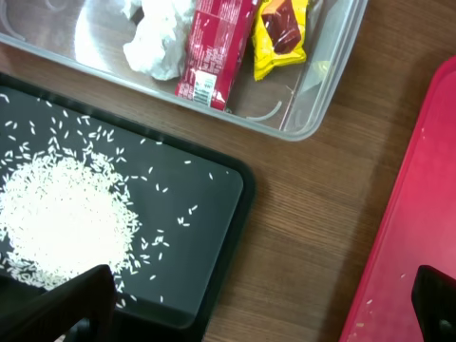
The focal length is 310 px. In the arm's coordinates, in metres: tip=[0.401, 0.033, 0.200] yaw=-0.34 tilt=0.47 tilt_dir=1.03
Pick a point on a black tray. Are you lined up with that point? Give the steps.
Black tray: pixel (150, 321)
Spot straight below the gripper: (244, 207)
Offset right in the image ≈ -0.088 m
Offset up in the image ≈ -0.110 m
Image right, in the arm's axes = (cos(yaw), sin(yaw)) = (cos(-0.34), sin(-0.34)) = (0.943, -0.333)
Image up, in the arm's axes = (-sin(yaw), cos(yaw)) = (0.333, 0.943)
Move = offset right × image right + offset up × image up = -0.088 × (0.943, -0.333) + (-0.110) × (0.333, 0.943) = (-0.120, -0.074) m
Target = tip + move = (0.401, 0.033) + (-0.120, -0.074) = (0.281, -0.041) m
Length of the move = √((-0.120)² + (-0.074)²) = 0.141 m
Lined up (within 0.02 m)? 0.141 ≥ 0.02, so no
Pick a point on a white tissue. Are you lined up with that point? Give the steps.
White tissue: pixel (155, 52)
Spot straight below the gripper: (244, 207)
Offset right in the image ≈ -0.073 m
Offset up in the image ≈ 0.126 m
Image right, in the arm's axes = (cos(yaw), sin(yaw)) = (cos(-0.34), sin(-0.34)) = (0.943, -0.333)
Image up, in the arm's axes = (-sin(yaw), cos(yaw)) = (0.333, 0.943)
Move = offset right × image right + offset up × image up = -0.073 × (0.943, -0.333) + 0.126 × (0.333, 0.943) = (-0.027, 0.143) m
Target = tip + move = (0.401, 0.033) + (-0.027, 0.143) = (0.374, 0.176) m
Length of the move = √((-0.027)² + 0.143²) = 0.146 m
Lined up (within 0.02 m)? 0.146 ≥ 0.02, so no
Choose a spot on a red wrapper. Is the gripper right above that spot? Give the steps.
Red wrapper: pixel (222, 24)
Spot straight below the gripper: (244, 207)
Offset right in the image ≈ -0.021 m
Offset up in the image ≈ 0.154 m
Image right, in the arm's axes = (cos(yaw), sin(yaw)) = (cos(-0.34), sin(-0.34)) = (0.943, -0.333)
Image up, in the arm's axes = (-sin(yaw), cos(yaw)) = (0.333, 0.943)
Move = offset right × image right + offset up × image up = -0.021 × (0.943, -0.333) + 0.154 × (0.333, 0.943) = (0.031, 0.152) m
Target = tip + move = (0.401, 0.033) + (0.031, 0.152) = (0.432, 0.185) m
Length of the move = √(0.031² + 0.152²) = 0.155 m
Lined up (within 0.02 m)? 0.155 ≥ 0.02, so no
